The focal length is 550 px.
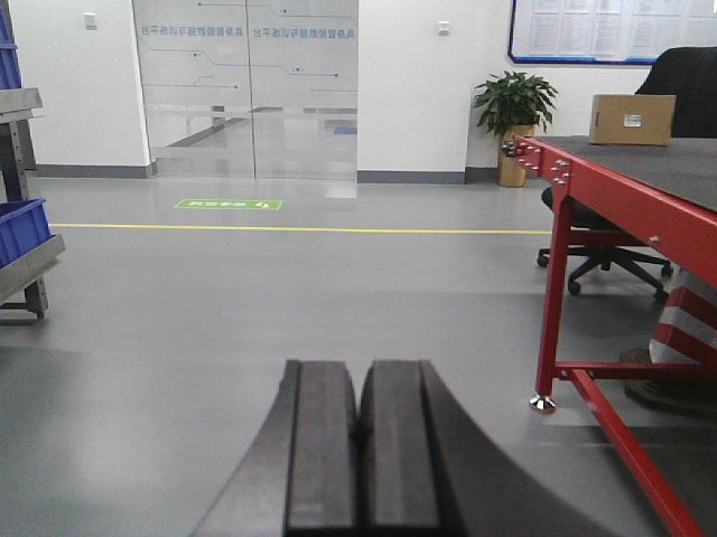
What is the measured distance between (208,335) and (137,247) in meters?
1.21

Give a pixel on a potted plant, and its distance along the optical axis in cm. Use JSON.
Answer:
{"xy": [513, 99], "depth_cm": 441.1}

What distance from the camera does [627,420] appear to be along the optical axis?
64.07 inches

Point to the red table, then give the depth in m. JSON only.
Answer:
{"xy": [605, 190], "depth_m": 1.292}

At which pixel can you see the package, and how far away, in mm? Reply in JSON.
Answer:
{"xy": [616, 123], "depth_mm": 1775}

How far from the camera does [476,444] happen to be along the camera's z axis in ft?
0.28

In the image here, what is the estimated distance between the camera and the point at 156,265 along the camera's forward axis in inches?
110.65

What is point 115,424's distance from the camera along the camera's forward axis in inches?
62.77

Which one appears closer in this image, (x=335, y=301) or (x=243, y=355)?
(x=243, y=355)

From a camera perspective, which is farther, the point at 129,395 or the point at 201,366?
the point at 201,366

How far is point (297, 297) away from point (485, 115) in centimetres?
288.7

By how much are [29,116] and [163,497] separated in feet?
4.52

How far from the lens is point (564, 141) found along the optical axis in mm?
1835

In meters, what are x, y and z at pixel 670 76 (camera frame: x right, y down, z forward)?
(1.455, -0.816, 2.581)

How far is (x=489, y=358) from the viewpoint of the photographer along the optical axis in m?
1.98

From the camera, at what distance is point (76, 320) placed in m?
2.21

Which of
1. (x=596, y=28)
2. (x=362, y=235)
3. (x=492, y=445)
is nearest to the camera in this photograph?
(x=492, y=445)

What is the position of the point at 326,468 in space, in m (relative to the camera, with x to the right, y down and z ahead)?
(-0.005, 0.033, 0.084)

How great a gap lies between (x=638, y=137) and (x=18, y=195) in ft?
7.23

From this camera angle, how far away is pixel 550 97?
4.76 metres
